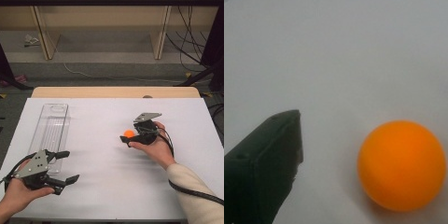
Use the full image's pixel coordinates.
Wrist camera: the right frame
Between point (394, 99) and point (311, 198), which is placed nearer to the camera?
point (311, 198)

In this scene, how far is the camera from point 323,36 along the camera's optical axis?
0.204 meters

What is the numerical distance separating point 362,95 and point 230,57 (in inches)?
4.50

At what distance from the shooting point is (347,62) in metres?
0.184

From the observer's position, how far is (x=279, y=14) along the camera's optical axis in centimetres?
23.0

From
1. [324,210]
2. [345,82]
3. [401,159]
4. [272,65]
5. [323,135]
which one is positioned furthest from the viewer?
[272,65]

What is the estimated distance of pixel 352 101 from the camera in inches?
6.44

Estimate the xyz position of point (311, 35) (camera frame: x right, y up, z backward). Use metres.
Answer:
(-0.019, 0.064, -0.207)

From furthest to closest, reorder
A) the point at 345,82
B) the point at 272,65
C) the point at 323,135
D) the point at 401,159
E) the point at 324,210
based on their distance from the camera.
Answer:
the point at 272,65
the point at 345,82
the point at 323,135
the point at 324,210
the point at 401,159

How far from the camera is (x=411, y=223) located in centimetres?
11.8

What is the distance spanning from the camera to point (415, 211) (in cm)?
12.0

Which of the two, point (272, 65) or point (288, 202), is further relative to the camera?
point (272, 65)

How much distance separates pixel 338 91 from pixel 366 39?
0.055 meters

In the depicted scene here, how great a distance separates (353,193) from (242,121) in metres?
0.088

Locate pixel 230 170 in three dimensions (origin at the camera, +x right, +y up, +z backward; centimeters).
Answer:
(-2.3, -1.3, -5.8)

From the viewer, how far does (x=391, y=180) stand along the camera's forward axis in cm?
9.9

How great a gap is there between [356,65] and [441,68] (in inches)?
2.45

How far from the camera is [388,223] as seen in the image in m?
0.120

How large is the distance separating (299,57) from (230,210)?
0.149 meters

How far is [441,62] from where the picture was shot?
169 millimetres

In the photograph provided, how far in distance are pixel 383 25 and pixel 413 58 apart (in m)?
0.046

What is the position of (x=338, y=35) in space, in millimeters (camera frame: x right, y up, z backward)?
(3, 64, -202)

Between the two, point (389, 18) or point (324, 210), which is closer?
point (324, 210)
